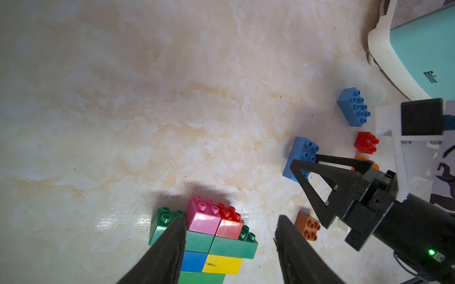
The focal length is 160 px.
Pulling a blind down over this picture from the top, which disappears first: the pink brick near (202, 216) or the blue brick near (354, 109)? the blue brick
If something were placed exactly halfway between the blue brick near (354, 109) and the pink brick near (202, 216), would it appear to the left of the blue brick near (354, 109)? yes
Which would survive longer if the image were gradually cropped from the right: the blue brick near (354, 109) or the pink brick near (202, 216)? the pink brick
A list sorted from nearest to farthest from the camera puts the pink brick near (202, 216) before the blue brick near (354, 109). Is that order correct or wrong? correct
